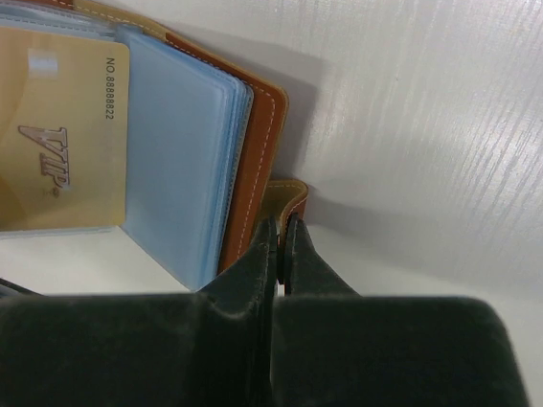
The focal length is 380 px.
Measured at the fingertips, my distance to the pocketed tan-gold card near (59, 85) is 9.8 cm.
